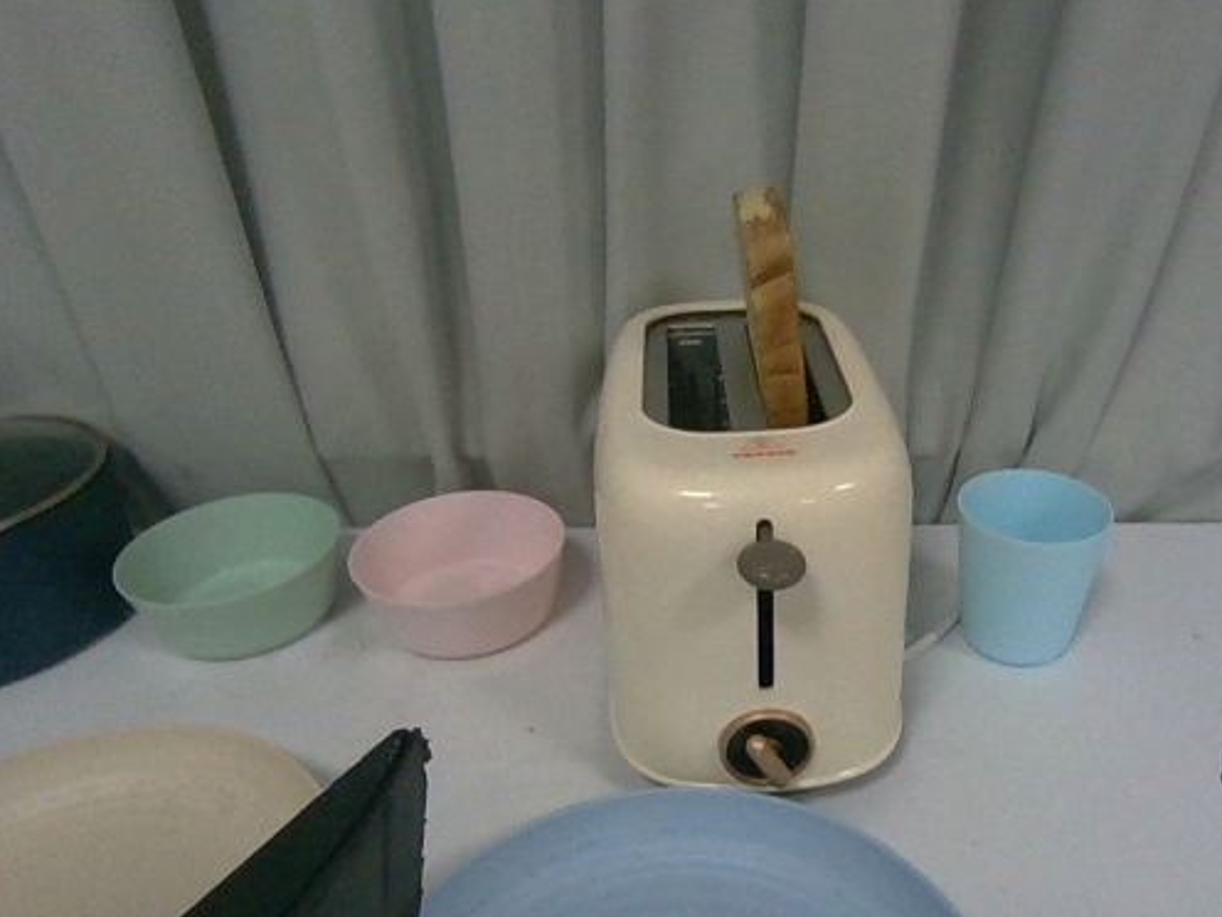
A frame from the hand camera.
> If this photo were flipped top-to-bottom, would the cream toaster be to the right or left of the light blue cup?
a. right
b. left
b.
> Would a coin placed midway between the light blue cup and the cream toaster be on the right of the cream toaster in the photo?
a. no
b. yes
b.
